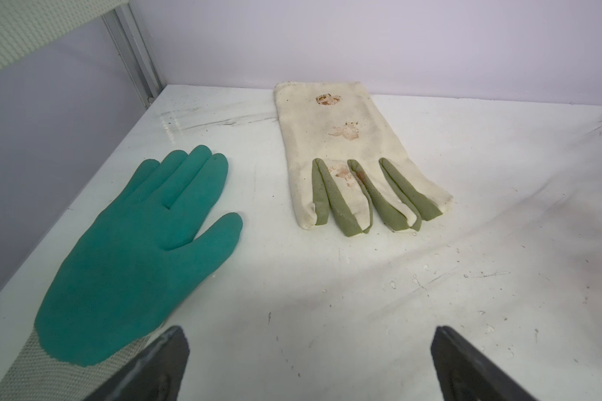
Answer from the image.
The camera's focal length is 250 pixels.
### How far must the end effector move forward until its tips are level with the teal glove @ column 134, row 265?
A: 3.1 inches
B: 1.6 inches
C: 0.8 inches
A

### gripper to the teal glove @ column 134, row 265: go left or go right?
A: right
B: left
B

### how far in front of the tool tip is the stained cream glove @ column 352, row 167, along the approach
A: 72.2 inches
B: 7.3 inches
C: 33.7 inches
D: 15.7 inches
B

### sideways offset the stained cream glove @ column 352, row 167 vs gripper
A: left by 1.6 inches
B: right by 1.6 inches
B

